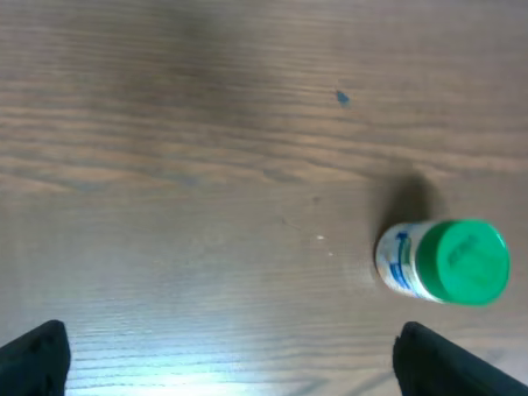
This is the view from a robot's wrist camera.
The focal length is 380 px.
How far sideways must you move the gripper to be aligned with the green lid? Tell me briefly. 174 mm to the right.
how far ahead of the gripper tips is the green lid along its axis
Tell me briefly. Approx. 165 mm.
